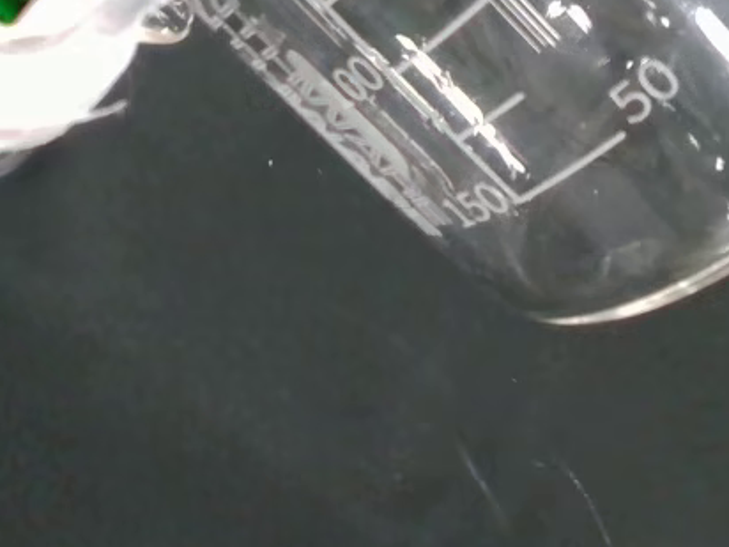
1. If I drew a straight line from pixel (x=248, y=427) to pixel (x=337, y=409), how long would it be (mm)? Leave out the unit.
27
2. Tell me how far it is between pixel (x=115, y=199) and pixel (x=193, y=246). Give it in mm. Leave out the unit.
24
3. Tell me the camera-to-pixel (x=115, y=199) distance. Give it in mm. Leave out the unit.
277
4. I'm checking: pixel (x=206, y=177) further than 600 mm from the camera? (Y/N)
N.
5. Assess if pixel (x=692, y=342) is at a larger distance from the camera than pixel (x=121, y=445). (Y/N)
Y.
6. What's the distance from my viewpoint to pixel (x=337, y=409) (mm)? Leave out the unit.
296
